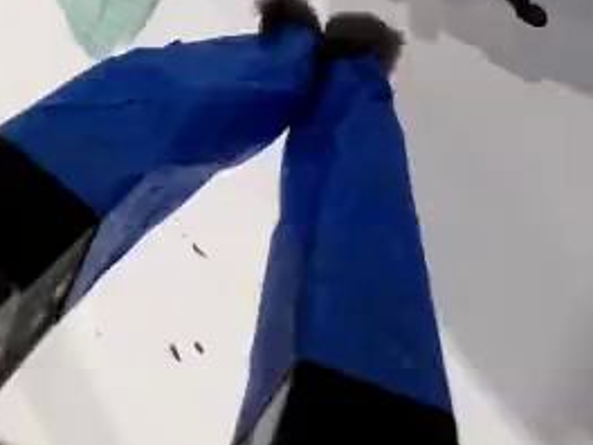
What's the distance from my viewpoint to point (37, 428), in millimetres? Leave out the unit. 324
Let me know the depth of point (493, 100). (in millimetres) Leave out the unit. 171
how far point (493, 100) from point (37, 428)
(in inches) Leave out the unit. 8.0
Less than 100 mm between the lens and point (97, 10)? no
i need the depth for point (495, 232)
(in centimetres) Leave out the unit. 18.0
